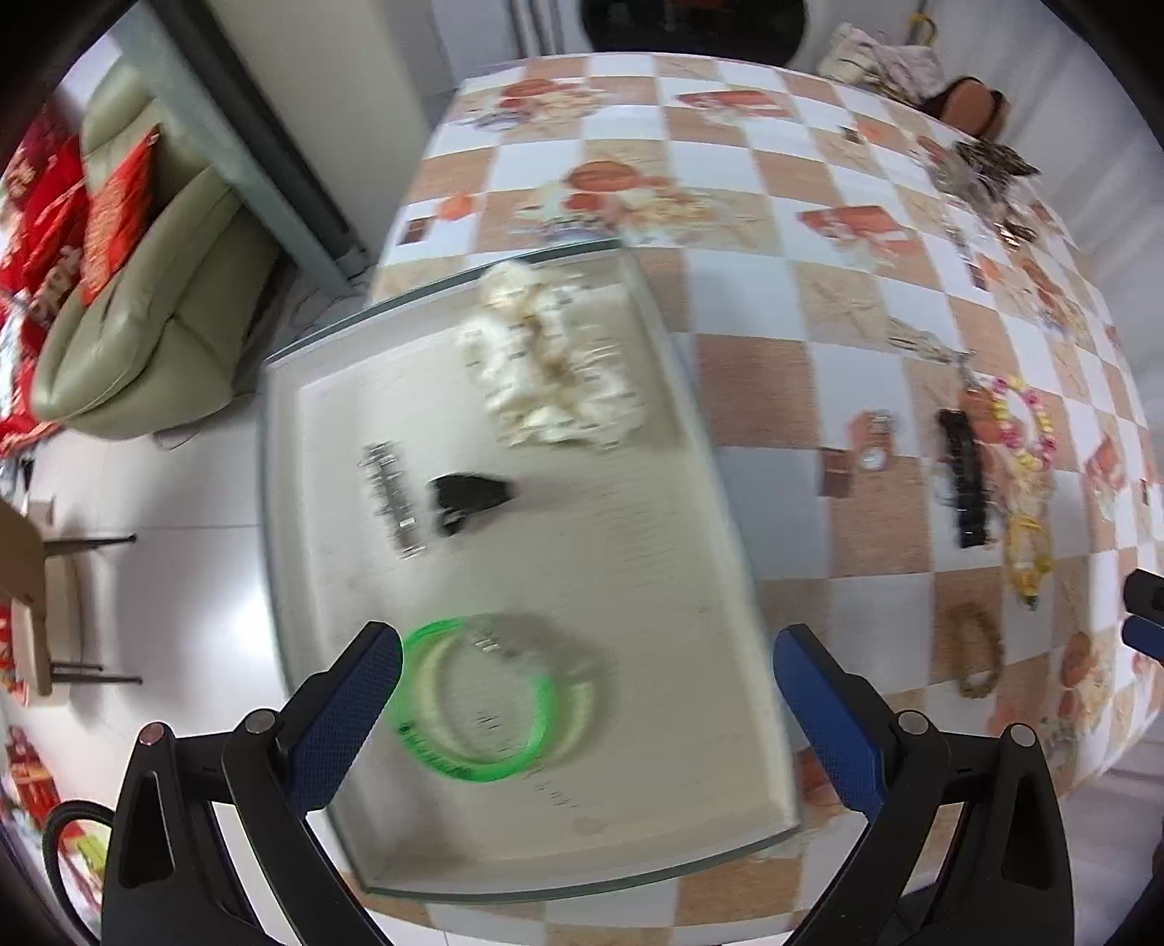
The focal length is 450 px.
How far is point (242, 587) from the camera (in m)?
0.800
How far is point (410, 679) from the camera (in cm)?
18.9
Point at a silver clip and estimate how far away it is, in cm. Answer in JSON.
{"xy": [388, 499], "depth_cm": 20.7}
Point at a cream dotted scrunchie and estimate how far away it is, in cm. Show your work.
Position in the image: (552, 379)
Opposite edges: (480, 388), (607, 333)
Span in the image = sqrt((607 - 480)^2 + (388 - 333)^2) = 138 px
Actual span: about 6.1 cm
Distance from the camera = focal length * actual span / span in the image = 450 * 6.1 / 138 = 19.9 cm
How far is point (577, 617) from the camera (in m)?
0.193
